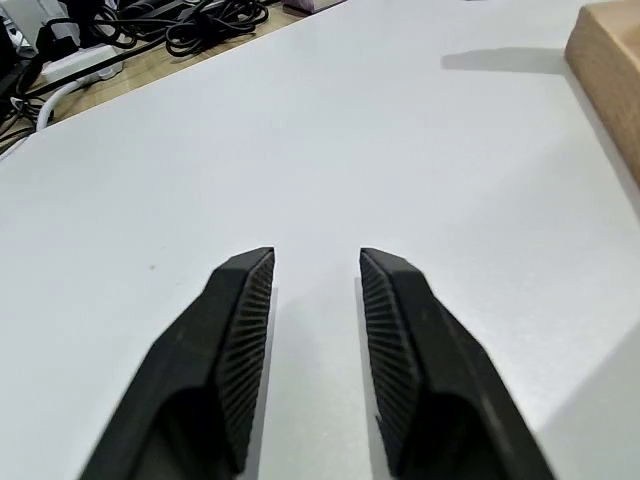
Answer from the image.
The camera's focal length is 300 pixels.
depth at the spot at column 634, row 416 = 7.3 cm
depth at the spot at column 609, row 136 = 13.5 cm
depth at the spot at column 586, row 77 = 15.5 cm
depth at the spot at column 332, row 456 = 7.7 cm
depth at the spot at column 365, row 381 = 8.9 cm
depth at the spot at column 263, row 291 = 9.3 cm
